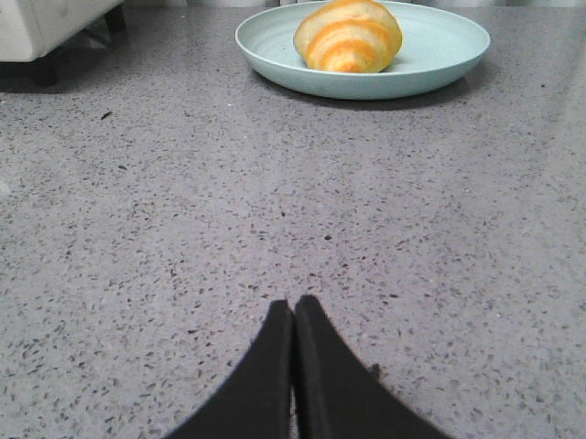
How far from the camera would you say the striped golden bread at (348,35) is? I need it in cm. 32.4 centimetres
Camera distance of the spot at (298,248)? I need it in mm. 202 millimetres
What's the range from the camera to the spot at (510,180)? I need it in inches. 9.6 inches
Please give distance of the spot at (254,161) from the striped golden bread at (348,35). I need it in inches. 5.2 inches
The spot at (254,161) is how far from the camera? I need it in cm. 26.2 centimetres
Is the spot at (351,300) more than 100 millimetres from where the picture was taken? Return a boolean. True
